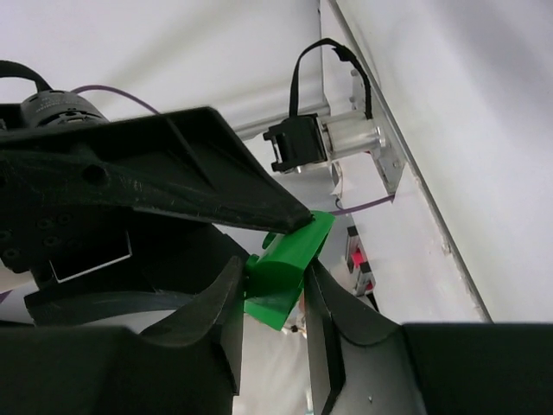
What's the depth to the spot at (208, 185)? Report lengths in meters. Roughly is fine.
approx. 0.14 meters
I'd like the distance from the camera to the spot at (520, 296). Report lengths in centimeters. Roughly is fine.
approx. 28 centimeters
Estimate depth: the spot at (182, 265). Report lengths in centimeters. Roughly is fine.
approx. 18 centimeters
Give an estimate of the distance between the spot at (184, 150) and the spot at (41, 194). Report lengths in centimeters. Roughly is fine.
approx. 6 centimeters
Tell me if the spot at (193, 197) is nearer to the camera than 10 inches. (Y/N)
Y
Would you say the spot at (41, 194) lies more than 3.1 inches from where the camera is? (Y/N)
Y
